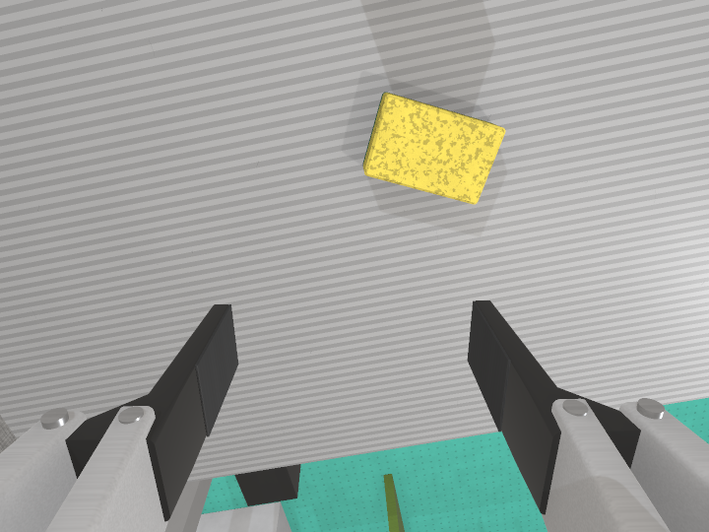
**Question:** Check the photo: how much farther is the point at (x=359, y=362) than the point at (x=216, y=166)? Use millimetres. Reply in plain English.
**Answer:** I'd say 83 mm.

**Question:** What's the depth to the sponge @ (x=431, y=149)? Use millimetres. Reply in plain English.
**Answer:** 326 mm, roughly.

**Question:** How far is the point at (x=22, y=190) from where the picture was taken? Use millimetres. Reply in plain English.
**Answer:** That's 362 mm.

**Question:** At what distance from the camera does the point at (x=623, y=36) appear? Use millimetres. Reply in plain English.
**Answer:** 327 mm, roughly.

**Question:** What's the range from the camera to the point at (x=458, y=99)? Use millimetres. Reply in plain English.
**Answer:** Depth: 342 mm.

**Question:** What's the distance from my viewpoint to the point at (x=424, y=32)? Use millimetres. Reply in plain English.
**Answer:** Roughly 322 mm from the viewpoint.

